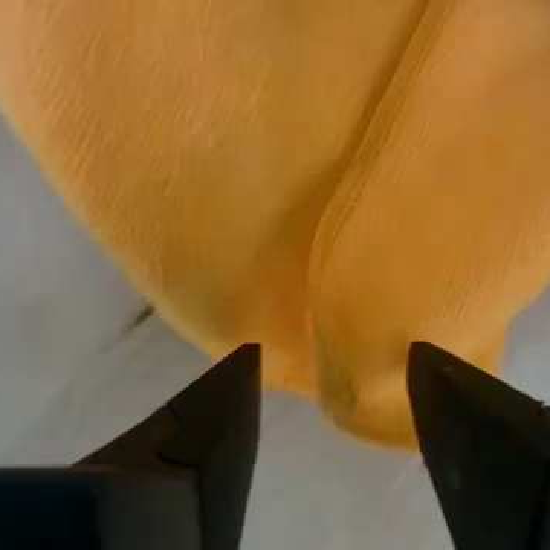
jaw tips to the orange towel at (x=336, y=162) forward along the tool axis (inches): 1.1
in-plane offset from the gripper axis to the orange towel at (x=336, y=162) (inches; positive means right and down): [0.1, -1.6]
